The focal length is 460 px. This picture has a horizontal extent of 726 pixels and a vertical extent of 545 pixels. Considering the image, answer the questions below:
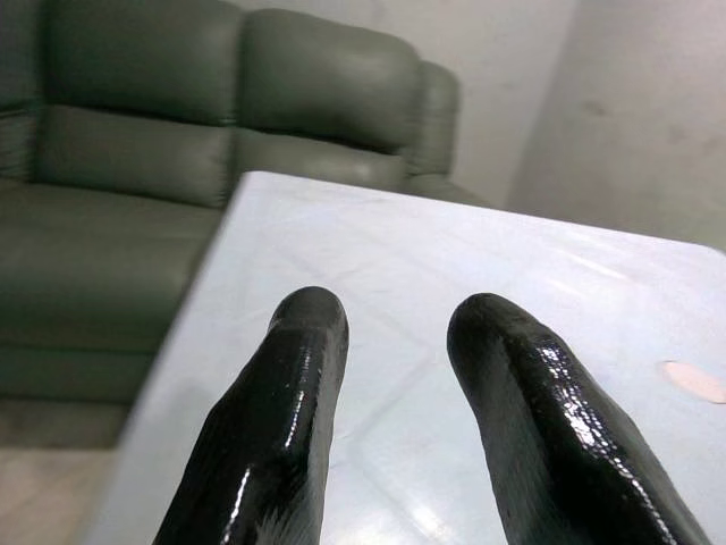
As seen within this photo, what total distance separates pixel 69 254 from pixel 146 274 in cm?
14.2

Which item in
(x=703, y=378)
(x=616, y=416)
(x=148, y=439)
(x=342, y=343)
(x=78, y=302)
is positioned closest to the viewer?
(x=616, y=416)

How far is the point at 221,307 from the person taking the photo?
30.9cm

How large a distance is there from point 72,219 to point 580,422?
1.08 metres

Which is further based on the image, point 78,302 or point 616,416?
point 78,302

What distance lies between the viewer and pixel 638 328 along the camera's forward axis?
0.42 m

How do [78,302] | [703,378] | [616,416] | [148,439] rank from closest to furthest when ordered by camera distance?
[616,416]
[148,439]
[703,378]
[78,302]

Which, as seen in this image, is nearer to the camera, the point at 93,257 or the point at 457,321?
the point at 457,321

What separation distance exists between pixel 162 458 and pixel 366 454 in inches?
3.52

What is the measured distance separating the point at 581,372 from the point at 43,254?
0.96 metres

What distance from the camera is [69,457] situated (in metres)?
0.88

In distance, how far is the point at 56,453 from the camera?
88.1 centimetres

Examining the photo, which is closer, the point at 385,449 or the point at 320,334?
the point at 320,334

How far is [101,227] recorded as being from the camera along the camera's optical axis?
923 mm

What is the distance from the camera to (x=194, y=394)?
231 mm

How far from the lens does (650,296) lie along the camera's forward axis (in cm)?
49.7

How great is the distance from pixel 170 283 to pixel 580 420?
85.8 centimetres

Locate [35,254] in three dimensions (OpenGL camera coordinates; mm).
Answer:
(-593, 27, -809)

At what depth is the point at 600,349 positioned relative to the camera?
0.36 m

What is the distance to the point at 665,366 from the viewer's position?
361mm

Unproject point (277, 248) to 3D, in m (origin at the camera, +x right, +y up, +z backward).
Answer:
(-0.082, 0.020, -0.411)

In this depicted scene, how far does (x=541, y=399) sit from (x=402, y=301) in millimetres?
301

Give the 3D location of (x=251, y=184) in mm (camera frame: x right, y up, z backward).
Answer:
(-148, 107, -575)
